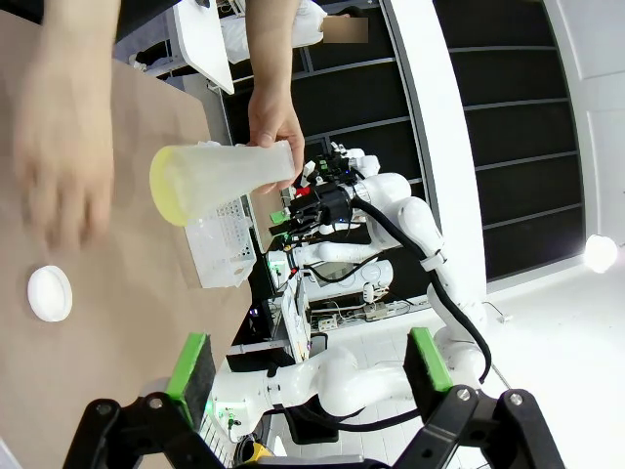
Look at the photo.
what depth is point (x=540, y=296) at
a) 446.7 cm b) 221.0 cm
a)

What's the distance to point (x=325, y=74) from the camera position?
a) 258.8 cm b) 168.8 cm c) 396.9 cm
c)

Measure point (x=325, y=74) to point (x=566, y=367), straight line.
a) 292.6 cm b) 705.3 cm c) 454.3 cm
c)

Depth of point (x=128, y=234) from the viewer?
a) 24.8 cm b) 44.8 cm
b)

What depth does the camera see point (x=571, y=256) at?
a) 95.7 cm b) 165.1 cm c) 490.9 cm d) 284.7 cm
c)

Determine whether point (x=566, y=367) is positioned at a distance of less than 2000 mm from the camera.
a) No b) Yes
a)

